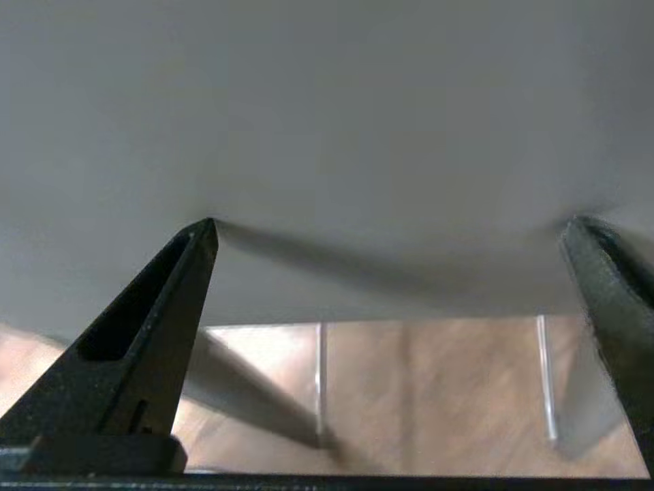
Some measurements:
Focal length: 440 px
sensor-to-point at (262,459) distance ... 72.1 centimeters
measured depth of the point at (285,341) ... 83.7 centimeters
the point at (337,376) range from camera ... 76.4 centimeters
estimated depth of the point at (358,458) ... 68.3 centimeters
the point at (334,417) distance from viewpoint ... 73.0 centimeters
